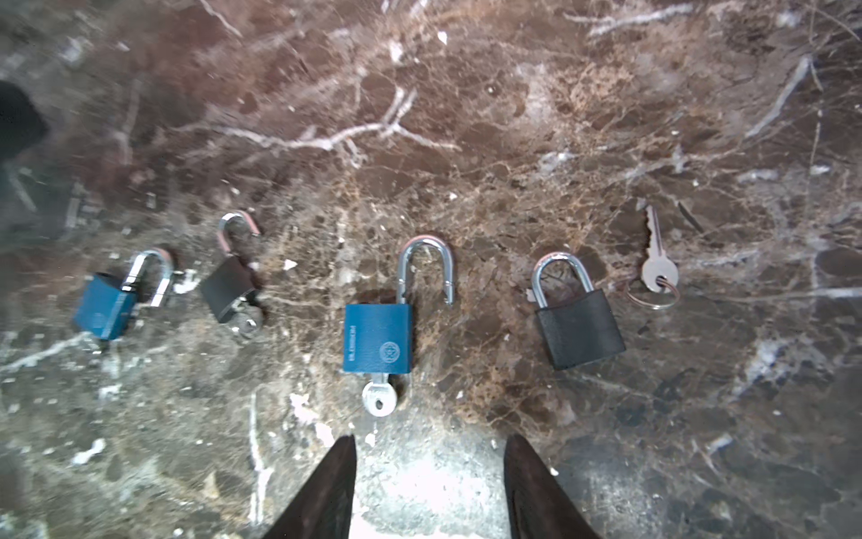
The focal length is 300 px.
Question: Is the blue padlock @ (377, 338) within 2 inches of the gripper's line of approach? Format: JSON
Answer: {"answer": true}

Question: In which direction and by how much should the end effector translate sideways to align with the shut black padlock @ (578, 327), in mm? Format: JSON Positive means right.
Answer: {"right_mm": 71}

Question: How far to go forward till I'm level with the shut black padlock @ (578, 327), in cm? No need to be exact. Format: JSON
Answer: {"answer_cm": 5}

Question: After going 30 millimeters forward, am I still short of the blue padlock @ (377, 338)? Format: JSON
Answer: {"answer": true}

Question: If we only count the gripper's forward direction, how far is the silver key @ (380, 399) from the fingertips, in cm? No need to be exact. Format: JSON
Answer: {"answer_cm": 6}

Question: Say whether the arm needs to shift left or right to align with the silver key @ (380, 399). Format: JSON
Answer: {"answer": "left"}

